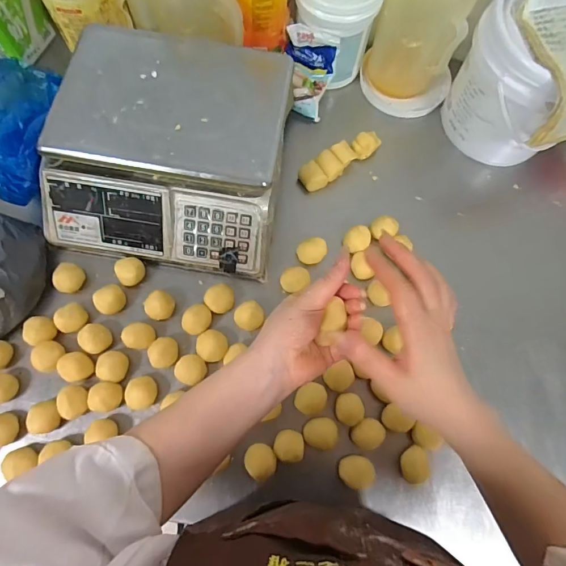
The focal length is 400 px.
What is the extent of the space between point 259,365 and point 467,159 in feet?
1.98

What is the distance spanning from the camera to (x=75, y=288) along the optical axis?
0.60 m

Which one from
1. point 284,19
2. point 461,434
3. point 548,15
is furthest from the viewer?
point 284,19

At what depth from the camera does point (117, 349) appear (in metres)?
0.58

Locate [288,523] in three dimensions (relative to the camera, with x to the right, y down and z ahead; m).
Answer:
(0.004, 0.173, 0.287)

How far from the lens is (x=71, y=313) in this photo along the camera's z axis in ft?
1.87

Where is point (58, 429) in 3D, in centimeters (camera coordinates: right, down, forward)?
(-30.8, 20.0, 54.3)

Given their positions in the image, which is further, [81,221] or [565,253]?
[565,253]

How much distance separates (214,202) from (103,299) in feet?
0.70

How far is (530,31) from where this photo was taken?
52.8cm

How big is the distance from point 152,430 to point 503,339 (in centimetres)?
52.7

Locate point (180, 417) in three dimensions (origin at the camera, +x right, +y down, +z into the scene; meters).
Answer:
(-0.086, 0.114, 0.336)

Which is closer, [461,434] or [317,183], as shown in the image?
[461,434]

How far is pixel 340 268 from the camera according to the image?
0.37 metres

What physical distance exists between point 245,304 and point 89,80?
1.268 feet

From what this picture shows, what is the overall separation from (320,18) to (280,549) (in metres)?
0.67

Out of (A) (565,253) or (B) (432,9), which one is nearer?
(B) (432,9)

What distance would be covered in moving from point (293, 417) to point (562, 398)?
1.330ft

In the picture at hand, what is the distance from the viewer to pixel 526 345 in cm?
61.8

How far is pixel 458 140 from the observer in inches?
27.19

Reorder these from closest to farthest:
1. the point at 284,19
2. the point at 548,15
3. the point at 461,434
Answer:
the point at 461,434, the point at 548,15, the point at 284,19

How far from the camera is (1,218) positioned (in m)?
0.59

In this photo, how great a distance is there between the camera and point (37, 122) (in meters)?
0.55
